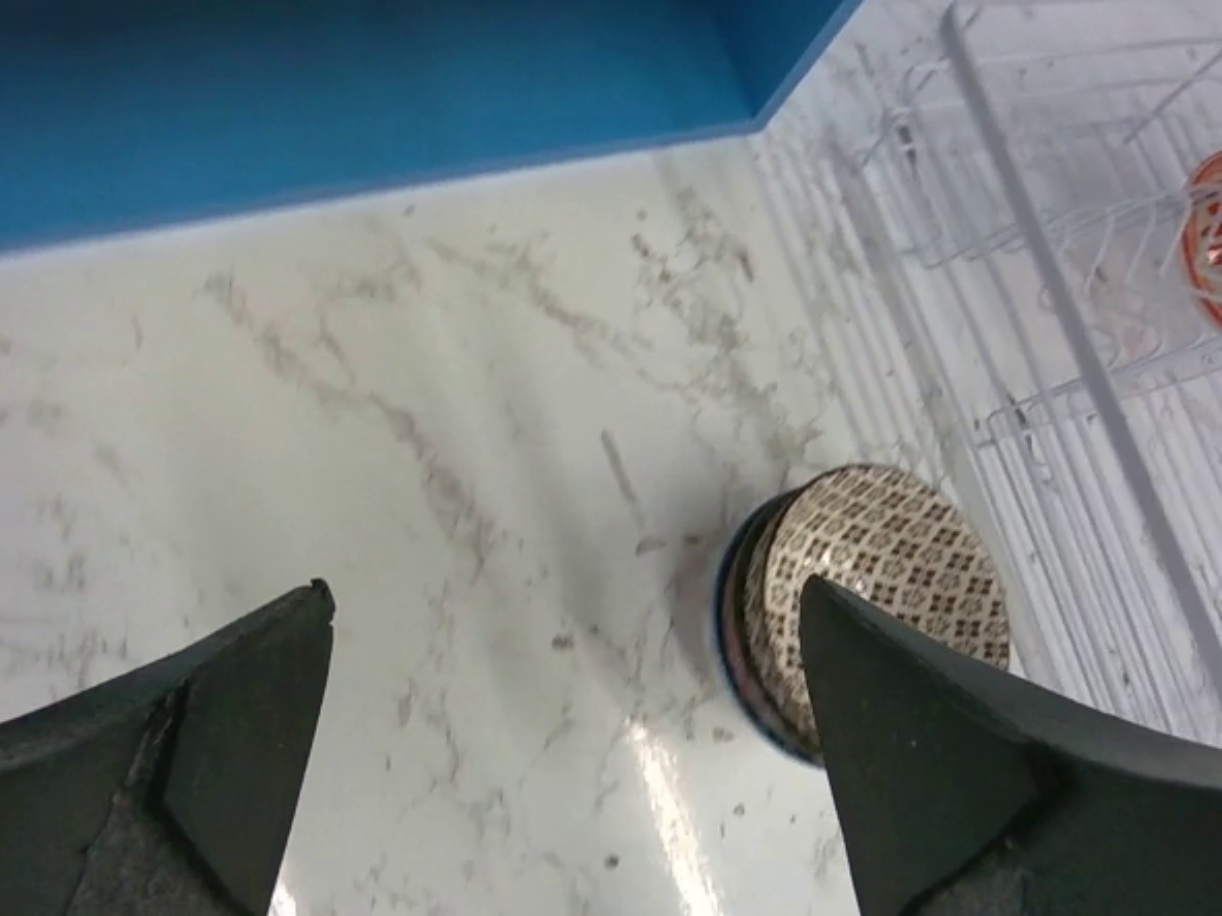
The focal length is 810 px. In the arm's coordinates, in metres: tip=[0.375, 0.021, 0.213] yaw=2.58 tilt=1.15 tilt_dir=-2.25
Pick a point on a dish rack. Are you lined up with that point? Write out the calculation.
Dish rack: at (1086, 336)
Going straight down, the gripper lands at: (448, 663)
Gap right in the image ≈ 0.242 m
Gap up in the image ≈ 0.128 m
Image right, in the arm's axes = (cos(yaw), sin(yaw)) = (cos(2.58), sin(2.58)) = (-0.846, 0.533)
Image up, in the arm's axes = (-sin(yaw), cos(yaw)) = (-0.533, -0.846)
Move = gap right × image right + gap up × image up = 0.242 × (-0.846, 0.533) + 0.128 × (-0.533, -0.846) = (-0.273, 0.021) m
Goal = tip + move = (0.375, 0.021) + (-0.273, 0.021) = (0.102, 0.042) m
Length of the move = √((-0.273)² + 0.021²) = 0.274 m
Lined up (within 0.02 m)? 0.274 ≥ 0.02, so no
